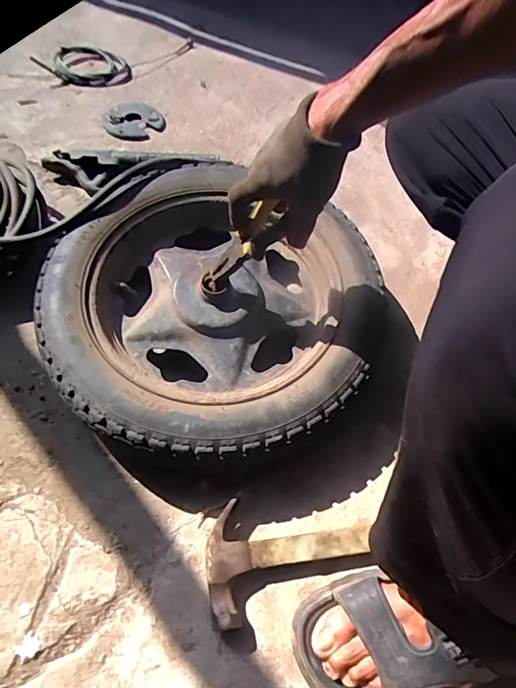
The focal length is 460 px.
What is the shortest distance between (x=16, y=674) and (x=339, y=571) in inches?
12.93

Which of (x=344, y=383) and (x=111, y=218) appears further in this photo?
(x=111, y=218)

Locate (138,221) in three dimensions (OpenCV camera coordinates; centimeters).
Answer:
(-16.7, -17.1, 63.9)

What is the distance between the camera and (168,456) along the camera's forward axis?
0.488 metres

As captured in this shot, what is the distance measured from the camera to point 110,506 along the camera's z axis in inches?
20.77

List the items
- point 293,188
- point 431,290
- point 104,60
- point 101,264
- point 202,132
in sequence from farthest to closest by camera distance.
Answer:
point 104,60, point 202,132, point 431,290, point 101,264, point 293,188

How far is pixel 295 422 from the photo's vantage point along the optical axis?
0.494m

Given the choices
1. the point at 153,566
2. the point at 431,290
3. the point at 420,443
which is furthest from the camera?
the point at 431,290

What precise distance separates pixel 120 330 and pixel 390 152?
39.8 centimetres

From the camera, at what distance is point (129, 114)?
0.877 m

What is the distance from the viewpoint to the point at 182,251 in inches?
25.66

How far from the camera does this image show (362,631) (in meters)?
0.421

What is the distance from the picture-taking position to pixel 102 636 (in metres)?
0.463

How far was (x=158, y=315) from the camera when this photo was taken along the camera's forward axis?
1.916 ft

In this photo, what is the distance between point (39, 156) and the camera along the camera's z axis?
0.789 metres

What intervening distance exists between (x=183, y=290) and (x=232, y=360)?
11.1 centimetres

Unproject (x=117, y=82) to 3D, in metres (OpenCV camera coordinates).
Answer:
(-0.297, -0.552, 0.968)

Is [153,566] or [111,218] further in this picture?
[111,218]

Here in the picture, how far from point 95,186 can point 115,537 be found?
0.533 metres

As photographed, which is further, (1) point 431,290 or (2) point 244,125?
(2) point 244,125

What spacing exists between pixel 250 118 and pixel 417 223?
0.395 m

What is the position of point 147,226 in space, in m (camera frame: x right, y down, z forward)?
(-0.155, -0.164, 0.643)

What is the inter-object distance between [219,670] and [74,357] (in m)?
0.350
